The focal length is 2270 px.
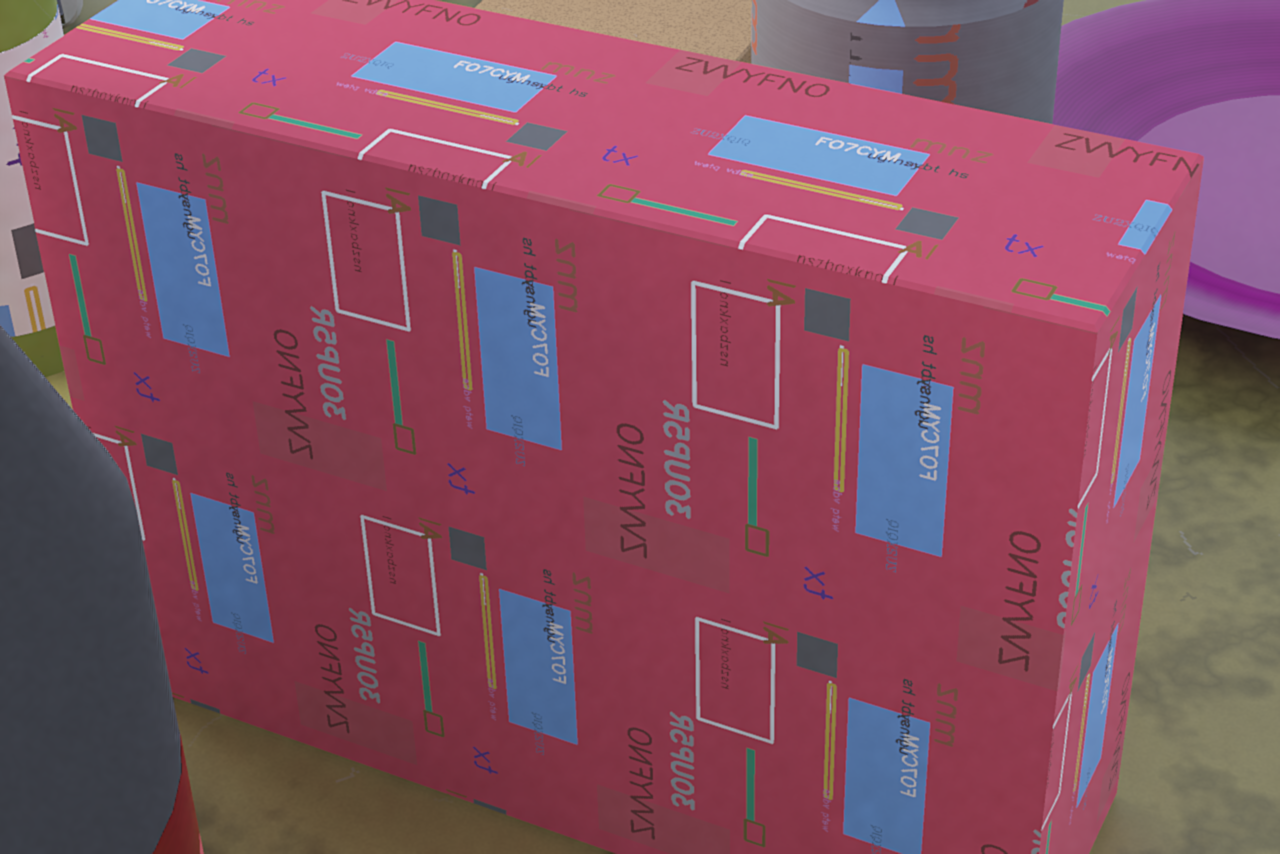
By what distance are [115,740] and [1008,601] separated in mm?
178

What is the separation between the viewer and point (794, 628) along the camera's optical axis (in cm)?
41.2

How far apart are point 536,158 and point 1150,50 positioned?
0.395 meters

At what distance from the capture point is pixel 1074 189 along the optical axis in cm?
38.3

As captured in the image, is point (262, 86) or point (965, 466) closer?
point (965, 466)

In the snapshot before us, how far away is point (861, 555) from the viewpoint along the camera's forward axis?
395 mm

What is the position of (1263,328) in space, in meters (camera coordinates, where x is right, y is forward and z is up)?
(0.163, 0.592, 0.026)

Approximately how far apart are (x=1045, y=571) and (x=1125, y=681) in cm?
8.7

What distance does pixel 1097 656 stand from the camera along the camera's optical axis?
1.375ft

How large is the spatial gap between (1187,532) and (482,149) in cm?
23.6

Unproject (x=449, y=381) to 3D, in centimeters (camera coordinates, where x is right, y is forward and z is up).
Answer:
(-3.5, 41.9, 0.8)

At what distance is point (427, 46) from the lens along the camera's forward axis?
433 mm

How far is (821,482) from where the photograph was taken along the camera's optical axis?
390mm

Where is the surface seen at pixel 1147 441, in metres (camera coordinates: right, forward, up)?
(0.092, 0.411, -0.003)

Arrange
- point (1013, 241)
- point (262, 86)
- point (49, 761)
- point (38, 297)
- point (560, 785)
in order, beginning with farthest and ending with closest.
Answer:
point (38, 297), point (560, 785), point (262, 86), point (1013, 241), point (49, 761)

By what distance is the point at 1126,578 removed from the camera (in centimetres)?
42.7

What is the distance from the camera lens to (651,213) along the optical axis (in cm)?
38.0

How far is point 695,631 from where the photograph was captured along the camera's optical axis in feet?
1.392

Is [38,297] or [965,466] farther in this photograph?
[38,297]

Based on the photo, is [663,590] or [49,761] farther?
[663,590]

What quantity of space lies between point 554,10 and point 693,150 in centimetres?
35.0

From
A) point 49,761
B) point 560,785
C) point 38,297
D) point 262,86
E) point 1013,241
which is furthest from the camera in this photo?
point 38,297

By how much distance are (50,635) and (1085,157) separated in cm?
21.6
